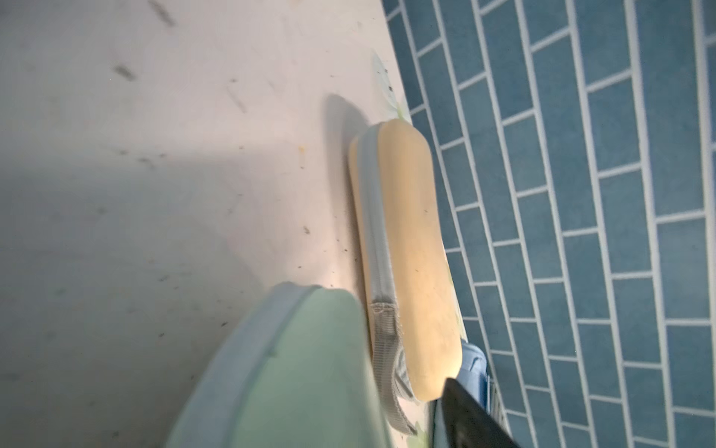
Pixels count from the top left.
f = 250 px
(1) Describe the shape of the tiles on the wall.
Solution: The wall tiles are rectangular.
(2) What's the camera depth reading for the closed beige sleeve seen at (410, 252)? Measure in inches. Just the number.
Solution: 5.7
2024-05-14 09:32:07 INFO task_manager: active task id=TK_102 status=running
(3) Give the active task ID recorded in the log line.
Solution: The active task ID is TK_102.
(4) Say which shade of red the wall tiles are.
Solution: They're blue, not red.
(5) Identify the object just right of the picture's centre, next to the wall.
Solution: It is a pale yellow, rounded case with a grey band and a strap.
